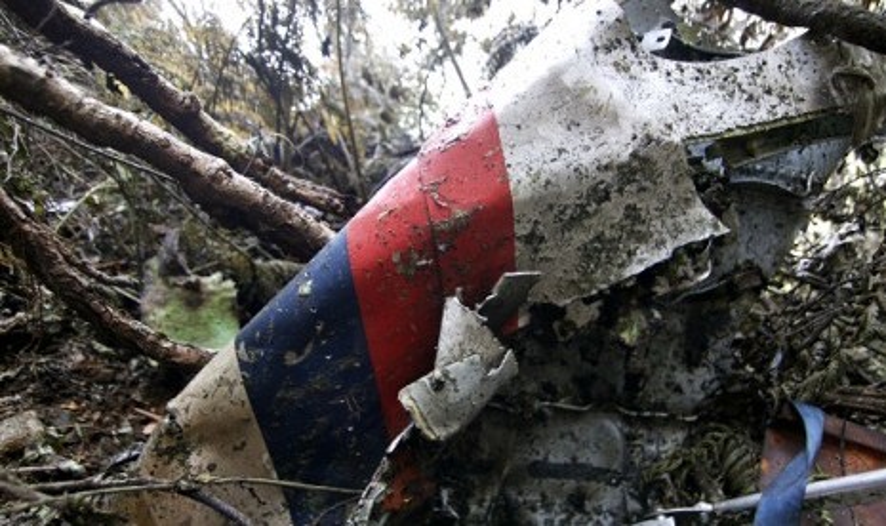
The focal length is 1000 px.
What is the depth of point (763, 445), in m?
1.702
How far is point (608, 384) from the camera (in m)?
1.617
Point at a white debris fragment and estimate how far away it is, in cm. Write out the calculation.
Location: (458, 374)
Opposite edges: (427, 437), (483, 319)
Span in the image = sqrt((483 - 427)**2 + (437 - 319)**2) = 131 px
True span ~ 18.0 cm
Distance from the camera = focal length * true span / span in the image = 1000 * 18.0 / 131 = 137.4 cm
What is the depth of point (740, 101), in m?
1.541
